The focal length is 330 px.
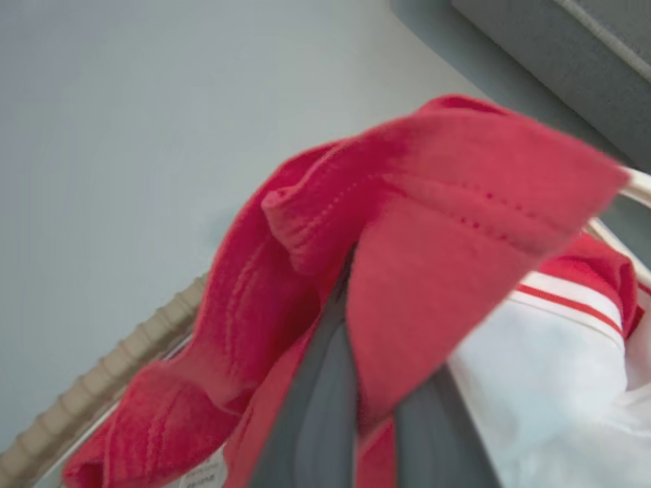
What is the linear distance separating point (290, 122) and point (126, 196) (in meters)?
0.147

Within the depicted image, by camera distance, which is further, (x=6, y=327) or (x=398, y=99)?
(x=398, y=99)

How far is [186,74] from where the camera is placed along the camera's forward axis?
30.5 cm

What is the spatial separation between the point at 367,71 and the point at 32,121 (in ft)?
0.965

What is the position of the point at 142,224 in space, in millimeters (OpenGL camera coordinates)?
(-140, 15, -267)

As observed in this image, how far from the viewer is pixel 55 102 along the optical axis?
11.31 inches

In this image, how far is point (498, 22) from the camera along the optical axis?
0.275m

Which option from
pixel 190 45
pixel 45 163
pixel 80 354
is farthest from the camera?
pixel 190 45

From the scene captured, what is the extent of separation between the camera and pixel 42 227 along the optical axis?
0.261m

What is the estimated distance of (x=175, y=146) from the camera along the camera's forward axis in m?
0.286

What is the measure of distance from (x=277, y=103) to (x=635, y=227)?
382 millimetres

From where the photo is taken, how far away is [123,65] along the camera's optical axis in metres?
0.301

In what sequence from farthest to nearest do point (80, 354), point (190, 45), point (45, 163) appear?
point (190, 45)
point (45, 163)
point (80, 354)

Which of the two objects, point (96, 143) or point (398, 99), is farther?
point (398, 99)

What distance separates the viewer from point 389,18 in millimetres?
346

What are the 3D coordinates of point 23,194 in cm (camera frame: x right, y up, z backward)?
(-22.9, 3.8, -26.6)

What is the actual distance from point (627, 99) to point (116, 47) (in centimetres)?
44.4

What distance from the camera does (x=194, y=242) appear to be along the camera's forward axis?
26.7cm

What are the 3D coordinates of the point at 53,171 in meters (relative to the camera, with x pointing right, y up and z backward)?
(-0.211, 0.057, -0.272)

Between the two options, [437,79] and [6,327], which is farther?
[437,79]

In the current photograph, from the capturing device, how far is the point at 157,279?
258mm

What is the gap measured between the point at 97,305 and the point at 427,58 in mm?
375

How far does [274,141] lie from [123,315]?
178 mm
